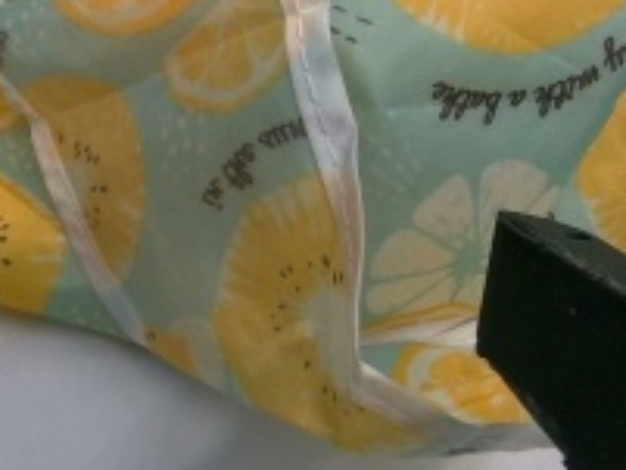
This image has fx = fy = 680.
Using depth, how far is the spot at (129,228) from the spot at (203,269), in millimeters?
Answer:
Roughly 19 mm.
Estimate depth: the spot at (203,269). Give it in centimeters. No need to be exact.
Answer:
The depth is 11 cm.
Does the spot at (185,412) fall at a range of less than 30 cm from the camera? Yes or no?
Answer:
Yes
